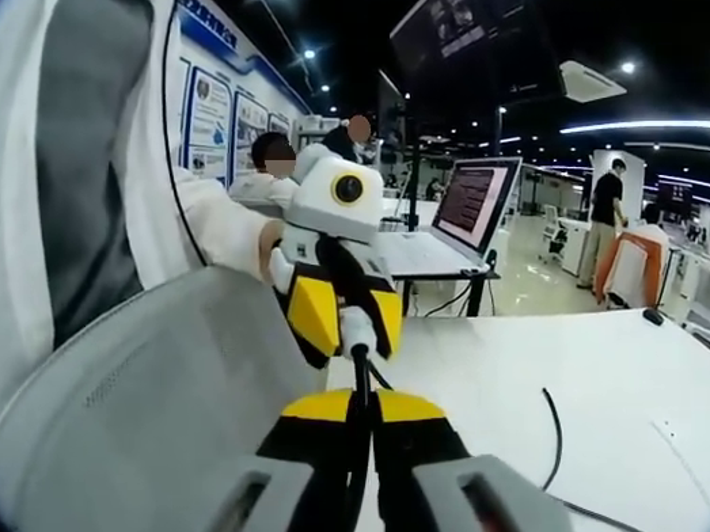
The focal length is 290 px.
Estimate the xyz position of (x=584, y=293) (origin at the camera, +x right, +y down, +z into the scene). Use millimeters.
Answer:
(2700, 342, 2561)

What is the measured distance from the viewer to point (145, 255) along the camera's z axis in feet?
0.708

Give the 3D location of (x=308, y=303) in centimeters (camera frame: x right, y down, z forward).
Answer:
(-2.7, 2.2, 16.3)

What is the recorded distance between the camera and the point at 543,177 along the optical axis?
14.743ft

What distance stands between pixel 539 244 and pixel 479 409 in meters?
4.659

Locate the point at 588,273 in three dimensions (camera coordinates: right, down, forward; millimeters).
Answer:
(2784, 100, 2574)

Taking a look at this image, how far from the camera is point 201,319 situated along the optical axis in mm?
255

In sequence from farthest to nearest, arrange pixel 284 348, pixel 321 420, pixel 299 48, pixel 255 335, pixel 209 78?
pixel 299 48 > pixel 209 78 > pixel 284 348 > pixel 255 335 > pixel 321 420

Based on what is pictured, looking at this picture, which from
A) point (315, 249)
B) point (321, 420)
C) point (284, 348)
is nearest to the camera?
point (321, 420)

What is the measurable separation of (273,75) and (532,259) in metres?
4.511

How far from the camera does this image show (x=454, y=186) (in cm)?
78.3

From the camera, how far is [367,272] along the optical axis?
20.6 cm

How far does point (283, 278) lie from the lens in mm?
185

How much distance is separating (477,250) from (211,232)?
1.696ft

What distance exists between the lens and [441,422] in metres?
0.077

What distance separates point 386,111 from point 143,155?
1383 mm

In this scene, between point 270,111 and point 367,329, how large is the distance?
364.8cm

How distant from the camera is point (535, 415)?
1.098 feet

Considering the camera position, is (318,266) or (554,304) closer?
(318,266)

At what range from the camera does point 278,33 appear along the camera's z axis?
7.842ft

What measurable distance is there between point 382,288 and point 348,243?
0.194 feet

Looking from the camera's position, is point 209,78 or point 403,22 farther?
point 209,78

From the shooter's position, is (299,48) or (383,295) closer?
(383,295)
